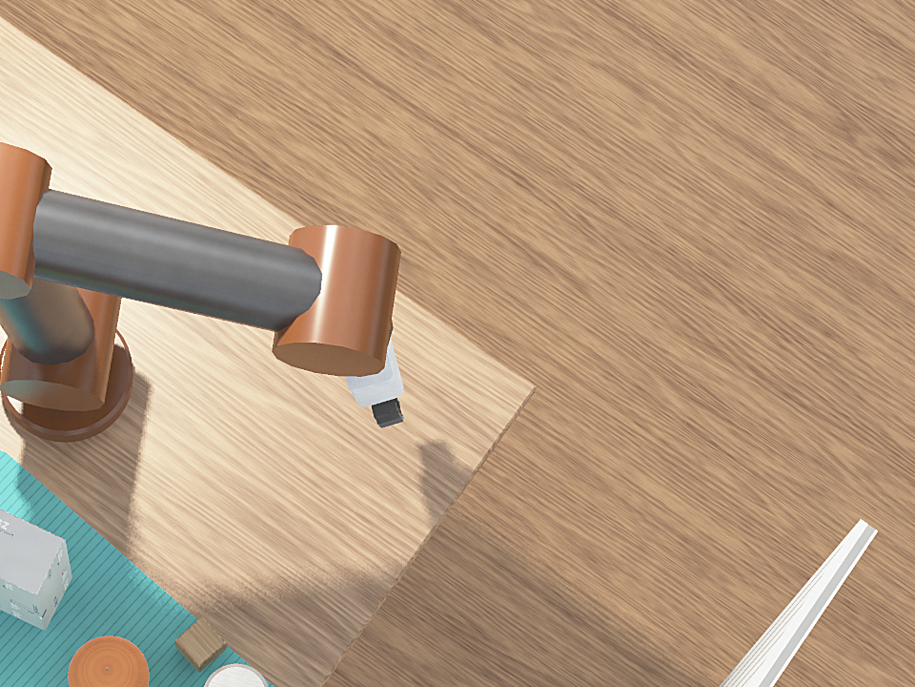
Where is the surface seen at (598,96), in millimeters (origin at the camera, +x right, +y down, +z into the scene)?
(183, -320, 4330)

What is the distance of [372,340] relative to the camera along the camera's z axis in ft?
9.97

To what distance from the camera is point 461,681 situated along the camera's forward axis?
4107 millimetres

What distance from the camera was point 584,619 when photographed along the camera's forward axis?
4140mm

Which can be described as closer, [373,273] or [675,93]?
[373,273]

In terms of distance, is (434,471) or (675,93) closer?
(434,471)

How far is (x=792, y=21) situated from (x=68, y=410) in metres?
1.43

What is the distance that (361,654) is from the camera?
4.11 m

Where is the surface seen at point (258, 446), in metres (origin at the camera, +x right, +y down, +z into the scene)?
(-0.204, 0.105, 3.424)

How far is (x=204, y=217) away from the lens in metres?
3.49

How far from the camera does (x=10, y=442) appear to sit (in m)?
3.41

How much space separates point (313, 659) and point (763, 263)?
3.752ft

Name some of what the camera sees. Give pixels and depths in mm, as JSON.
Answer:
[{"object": "cube", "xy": [200, 644], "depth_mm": 3326}]

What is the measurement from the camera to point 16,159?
2.91m

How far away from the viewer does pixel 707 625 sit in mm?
4149

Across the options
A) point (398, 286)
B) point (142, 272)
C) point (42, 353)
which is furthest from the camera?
point (398, 286)

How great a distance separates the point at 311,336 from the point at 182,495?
1.441 ft

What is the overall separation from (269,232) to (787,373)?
990 millimetres
